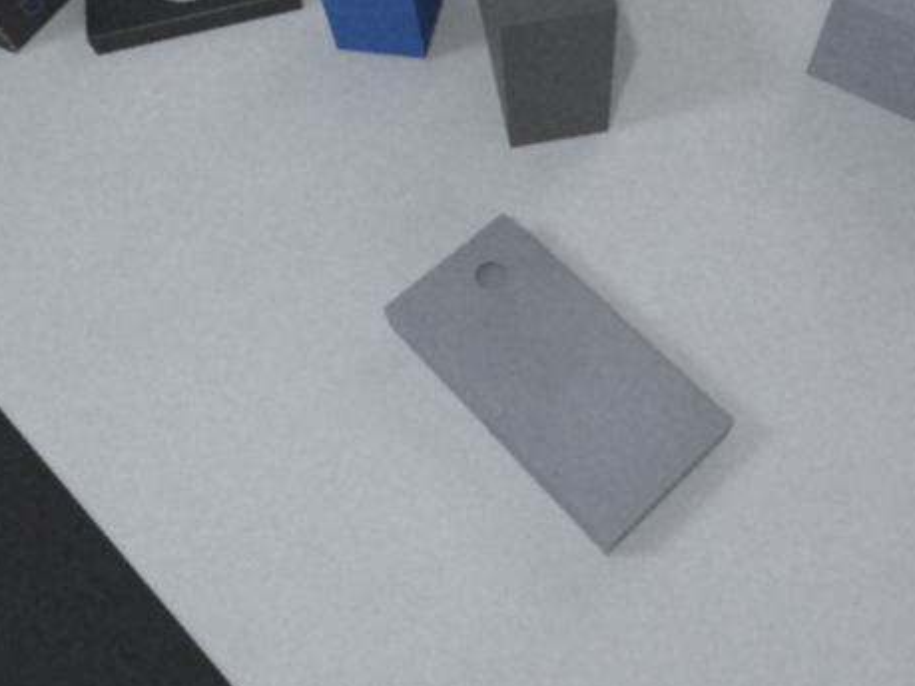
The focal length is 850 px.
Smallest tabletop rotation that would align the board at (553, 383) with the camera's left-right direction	49°
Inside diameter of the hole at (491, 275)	1.1 cm
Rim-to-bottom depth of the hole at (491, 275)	0.4 cm
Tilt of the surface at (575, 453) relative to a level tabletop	0°
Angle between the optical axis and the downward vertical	24°
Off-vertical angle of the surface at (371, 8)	0°
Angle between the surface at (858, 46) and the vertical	0°
